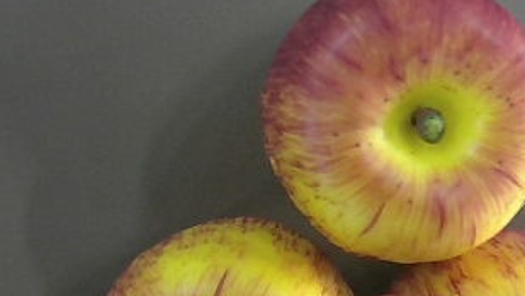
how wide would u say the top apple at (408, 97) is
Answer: 7 cm
